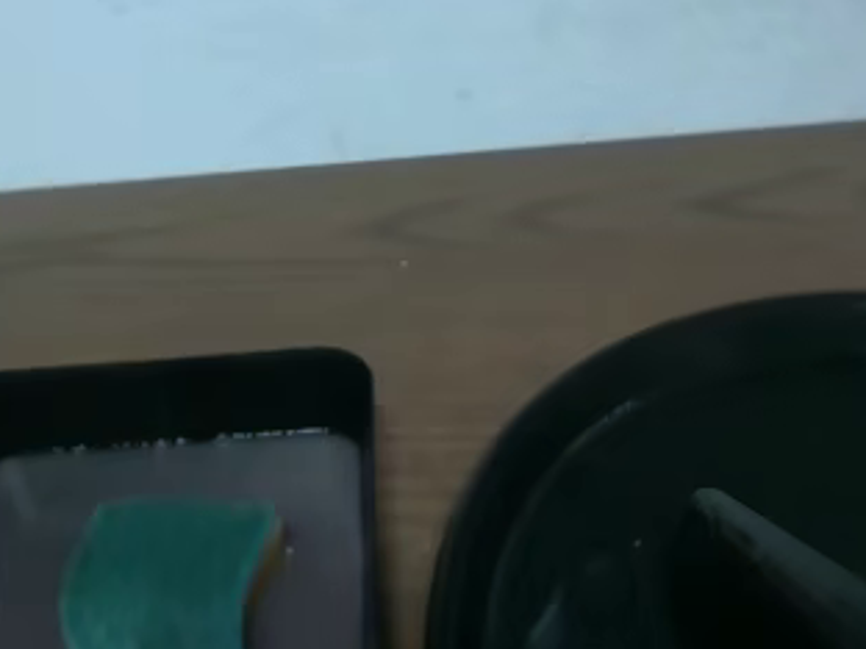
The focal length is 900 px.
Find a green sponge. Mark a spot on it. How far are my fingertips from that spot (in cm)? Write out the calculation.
Where the fingertips would meet: at (316, 536), depth ≈ 9.5 cm
Green sponge: at (167, 561), depth ≈ 30.1 cm
Ahead = object depth - fingertip depth = 30.1 - 9.5 = 20.6 cm
Right of the fingertips ≈ -5.2 cm
Down from the fingertips ≈ 8.1 cm
Total distance = √(ahead² + right² + down²) = √(20.6² + (-5.2)² + 8.1²) = 22.7 cm
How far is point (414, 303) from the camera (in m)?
0.47
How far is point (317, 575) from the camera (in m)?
0.32
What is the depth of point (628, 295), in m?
0.45
